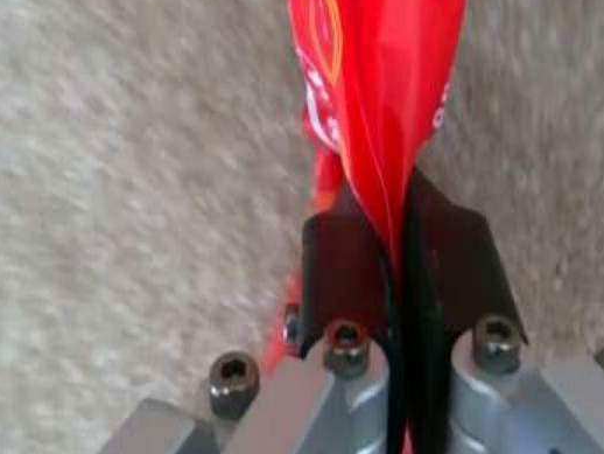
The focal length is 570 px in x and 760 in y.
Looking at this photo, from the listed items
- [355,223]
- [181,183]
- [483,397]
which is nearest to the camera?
[483,397]

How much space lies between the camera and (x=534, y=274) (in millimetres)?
132

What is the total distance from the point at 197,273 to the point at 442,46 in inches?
3.22

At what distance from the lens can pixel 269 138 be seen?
14.5cm

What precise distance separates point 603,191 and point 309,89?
69 millimetres

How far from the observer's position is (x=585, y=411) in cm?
7.1

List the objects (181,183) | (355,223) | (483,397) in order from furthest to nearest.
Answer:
(181,183) → (355,223) → (483,397)

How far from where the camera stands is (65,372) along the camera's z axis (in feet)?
0.57

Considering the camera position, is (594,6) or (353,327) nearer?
(353,327)

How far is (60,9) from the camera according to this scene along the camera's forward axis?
6.21 inches

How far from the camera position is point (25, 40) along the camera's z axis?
6.39 inches

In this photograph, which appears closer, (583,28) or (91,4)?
(583,28)

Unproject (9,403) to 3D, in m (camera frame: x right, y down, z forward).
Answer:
(-0.090, 0.041, 0.182)

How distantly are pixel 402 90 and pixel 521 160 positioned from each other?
0.124 ft

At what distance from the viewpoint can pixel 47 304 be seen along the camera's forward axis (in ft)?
0.57

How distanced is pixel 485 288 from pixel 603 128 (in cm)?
4.9

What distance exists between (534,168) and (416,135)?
34 millimetres

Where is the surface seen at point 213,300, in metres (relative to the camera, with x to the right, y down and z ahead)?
(-0.024, 0.015, 0.156)

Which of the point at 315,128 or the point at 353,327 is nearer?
the point at 353,327

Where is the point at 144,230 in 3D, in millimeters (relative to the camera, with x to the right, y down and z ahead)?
(-43, 1, 160)

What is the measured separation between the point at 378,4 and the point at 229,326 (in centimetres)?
8.0

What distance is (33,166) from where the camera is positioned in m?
0.17

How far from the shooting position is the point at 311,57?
114 mm
